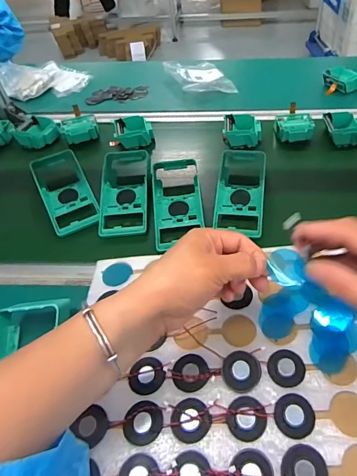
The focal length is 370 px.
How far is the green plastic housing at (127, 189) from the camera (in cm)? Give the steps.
Opposite edges: (126, 150), (121, 237)
True size ≈ 15.6 cm
Apparent size = sqrt((126 - 121)^2 + (237 - 150)^2) = 87 px
Depth = focal length * true size / apparent size = 370 * 15.6 / 87 = 66.3 cm
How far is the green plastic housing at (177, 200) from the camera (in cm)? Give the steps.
Opposite edges: (159, 162), (166, 250)
True size ≈ 15.5 cm
Apparent size = sqrt((166 - 159)^2 + (250 - 162)^2) = 88 px
Depth = focal length * true size / apparent size = 370 * 15.5 / 88 = 65.2 cm
